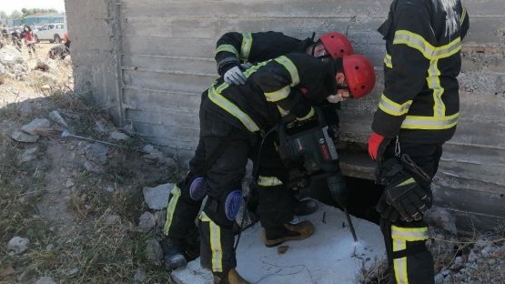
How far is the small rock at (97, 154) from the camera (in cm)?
500.0
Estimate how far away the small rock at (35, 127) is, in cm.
509.0
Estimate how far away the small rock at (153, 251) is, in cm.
409.8
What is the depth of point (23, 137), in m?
5.02
